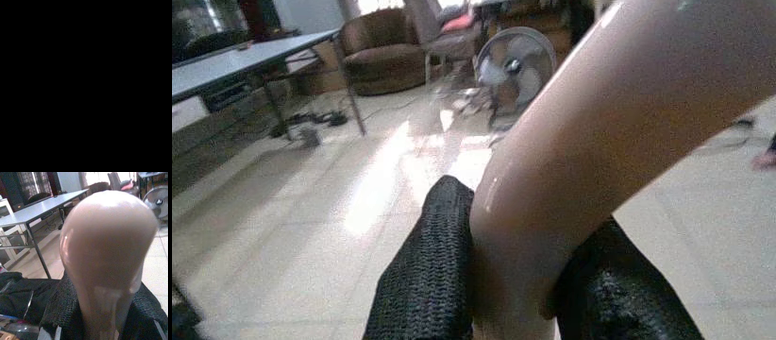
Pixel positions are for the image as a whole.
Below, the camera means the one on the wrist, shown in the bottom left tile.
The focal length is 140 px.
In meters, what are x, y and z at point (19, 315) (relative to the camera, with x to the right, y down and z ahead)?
(-0.328, 0.303, 0.723)

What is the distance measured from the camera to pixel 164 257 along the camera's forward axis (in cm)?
132.7

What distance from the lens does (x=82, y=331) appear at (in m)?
0.06

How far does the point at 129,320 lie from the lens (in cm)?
6.5

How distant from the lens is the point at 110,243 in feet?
0.17

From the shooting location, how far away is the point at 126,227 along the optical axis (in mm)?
52

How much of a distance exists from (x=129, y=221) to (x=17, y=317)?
0.83 m

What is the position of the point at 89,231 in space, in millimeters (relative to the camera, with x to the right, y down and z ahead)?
(2, -9, 52)

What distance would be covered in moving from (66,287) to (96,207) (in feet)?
0.12

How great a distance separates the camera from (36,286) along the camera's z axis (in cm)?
91.5

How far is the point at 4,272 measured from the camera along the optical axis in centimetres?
120.0

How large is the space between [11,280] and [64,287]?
121.7cm

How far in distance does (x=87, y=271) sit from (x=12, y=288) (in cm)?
104.2

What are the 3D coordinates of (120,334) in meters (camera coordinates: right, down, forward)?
(0.018, 0.039, 0.071)

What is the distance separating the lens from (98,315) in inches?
2.20

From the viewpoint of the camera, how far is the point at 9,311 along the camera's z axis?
0.73 meters

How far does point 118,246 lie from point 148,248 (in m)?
0.02

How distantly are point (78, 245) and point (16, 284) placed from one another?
44.57 inches
